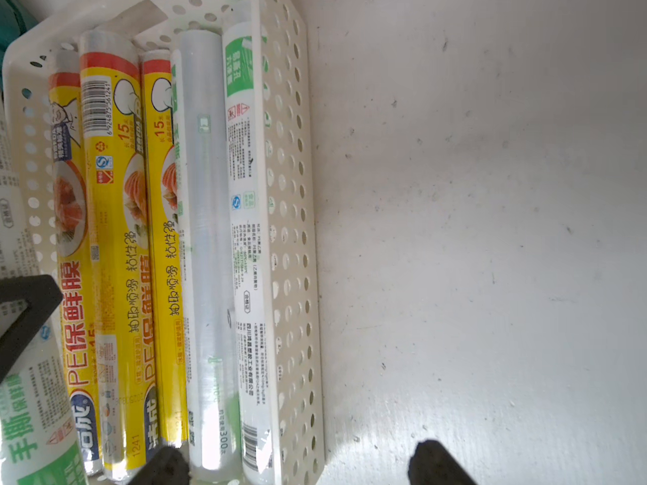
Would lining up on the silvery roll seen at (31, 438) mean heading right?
No
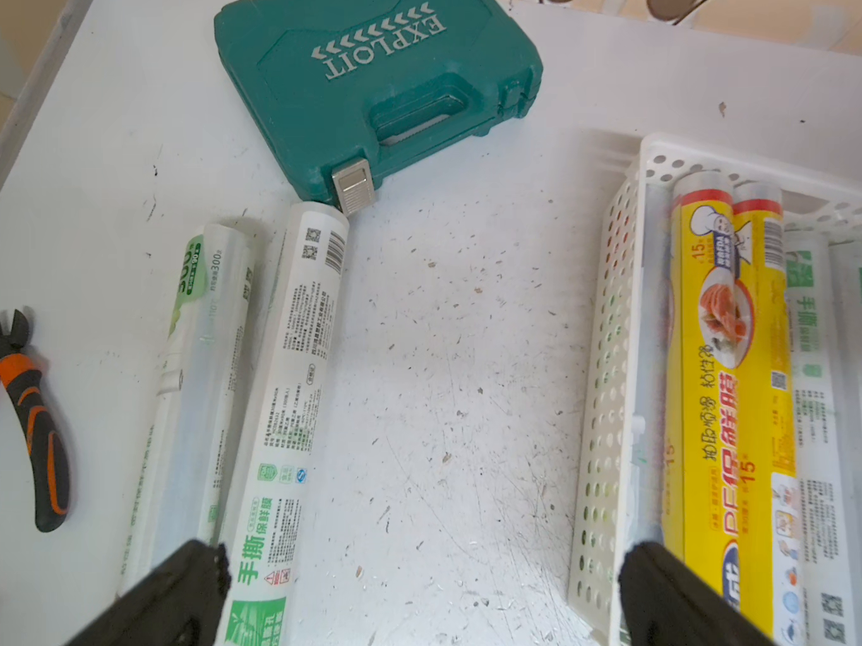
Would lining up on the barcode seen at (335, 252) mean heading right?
No
